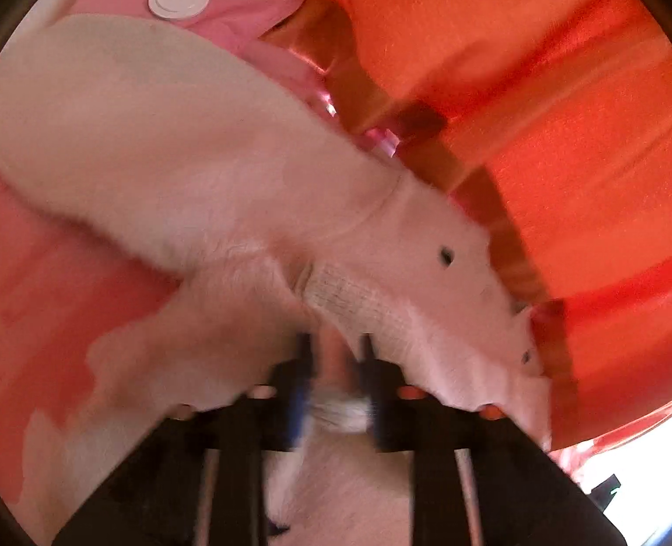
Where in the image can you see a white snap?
(179,0)

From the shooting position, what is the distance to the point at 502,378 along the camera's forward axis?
212 mm

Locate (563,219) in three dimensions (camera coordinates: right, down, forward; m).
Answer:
(0.231, -0.054, 0.197)

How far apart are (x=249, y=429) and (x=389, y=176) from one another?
192 mm

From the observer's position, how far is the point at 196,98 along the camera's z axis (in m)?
0.120

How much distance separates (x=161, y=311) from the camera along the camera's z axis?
0.317 feet

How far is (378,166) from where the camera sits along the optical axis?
0.198 metres

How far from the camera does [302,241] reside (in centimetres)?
13.7

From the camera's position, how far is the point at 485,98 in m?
0.166

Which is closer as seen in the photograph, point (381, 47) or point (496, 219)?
point (381, 47)

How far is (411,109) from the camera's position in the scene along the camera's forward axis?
199 millimetres

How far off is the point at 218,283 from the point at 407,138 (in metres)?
0.218

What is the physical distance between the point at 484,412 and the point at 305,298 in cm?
8.9

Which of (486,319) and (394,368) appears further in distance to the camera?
(486,319)

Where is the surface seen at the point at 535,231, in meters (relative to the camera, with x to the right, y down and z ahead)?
(0.210, -0.043, 0.225)

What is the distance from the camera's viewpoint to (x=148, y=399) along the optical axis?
0.254ft

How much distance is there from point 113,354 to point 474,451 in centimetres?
13.2
